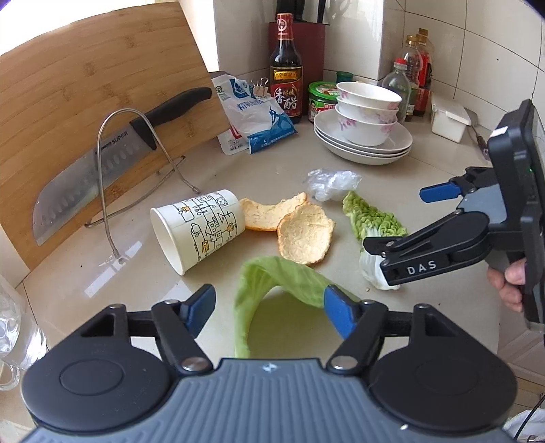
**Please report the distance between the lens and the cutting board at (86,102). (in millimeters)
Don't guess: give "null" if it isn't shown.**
211 mm

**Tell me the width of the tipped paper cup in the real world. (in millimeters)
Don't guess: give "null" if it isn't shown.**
59 mm

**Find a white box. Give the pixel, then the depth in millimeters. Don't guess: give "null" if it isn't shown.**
(446,120), 480 mm

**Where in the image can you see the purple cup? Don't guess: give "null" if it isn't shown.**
null

